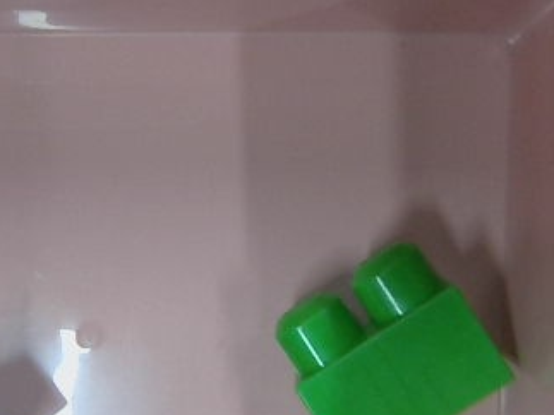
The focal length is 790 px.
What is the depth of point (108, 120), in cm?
28.9
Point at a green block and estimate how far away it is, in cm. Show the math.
Location: (390, 381)
Endpoints: (308, 405), (465, 304)
Size in pixels = √((465 - 308)² + (405 - 304)²) = 187 px
Physical size ≈ 6.2 cm
Depth = focal length · physical size / size in pixels = 790 · 6.2 / 187 = 26.2 cm
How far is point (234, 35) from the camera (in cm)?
28.4
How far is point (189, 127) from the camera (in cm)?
28.8
